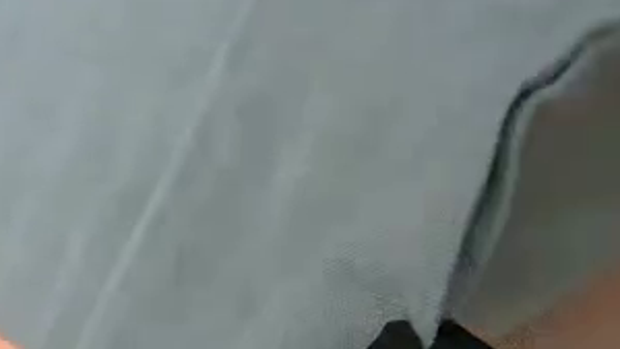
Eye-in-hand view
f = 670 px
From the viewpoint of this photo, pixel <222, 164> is 23.9 centimetres away.
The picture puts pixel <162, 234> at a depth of 24.0 centimetres.
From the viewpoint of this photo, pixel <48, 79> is 27.3 centimetres away.
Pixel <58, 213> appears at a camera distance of 25.6 centimetres.
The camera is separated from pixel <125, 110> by 25.8 centimetres.
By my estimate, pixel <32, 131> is 26.9 centimetres from the camera.
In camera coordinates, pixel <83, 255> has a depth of 24.8 centimetres.
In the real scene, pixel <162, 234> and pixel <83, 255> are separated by 3.2 centimetres, point to point.
